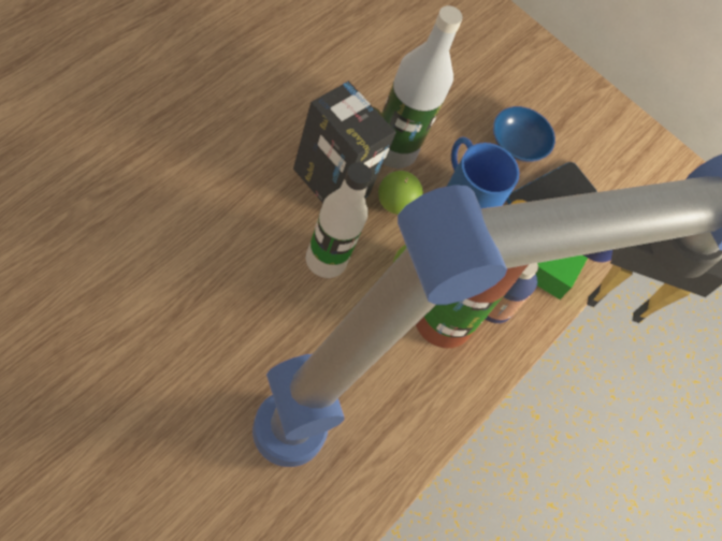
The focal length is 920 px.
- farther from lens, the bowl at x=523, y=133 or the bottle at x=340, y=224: The bowl
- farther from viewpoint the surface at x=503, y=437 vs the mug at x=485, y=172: The surface at x=503, y=437
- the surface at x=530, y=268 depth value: 1.2 meters
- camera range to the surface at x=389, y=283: 0.8 meters
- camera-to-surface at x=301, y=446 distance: 1.1 meters
